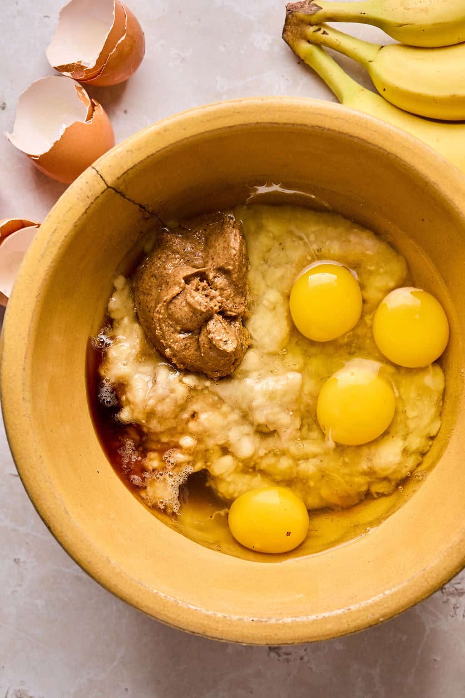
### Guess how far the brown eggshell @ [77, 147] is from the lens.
446 millimeters.

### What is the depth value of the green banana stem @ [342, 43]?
459 millimeters.

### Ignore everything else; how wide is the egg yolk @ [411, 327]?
39 millimeters.

